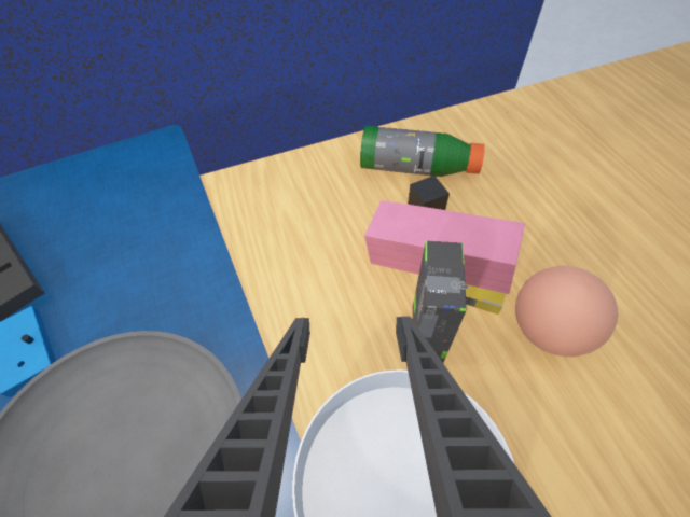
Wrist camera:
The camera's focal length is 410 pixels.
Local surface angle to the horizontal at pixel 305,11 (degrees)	90
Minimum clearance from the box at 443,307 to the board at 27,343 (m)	0.279
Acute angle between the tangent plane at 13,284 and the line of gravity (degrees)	90
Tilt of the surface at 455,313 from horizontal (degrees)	88
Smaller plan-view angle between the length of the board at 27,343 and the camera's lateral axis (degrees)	54
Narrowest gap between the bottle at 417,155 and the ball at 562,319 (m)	0.132
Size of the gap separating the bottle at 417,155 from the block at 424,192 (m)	0.013
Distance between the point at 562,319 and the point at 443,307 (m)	0.094
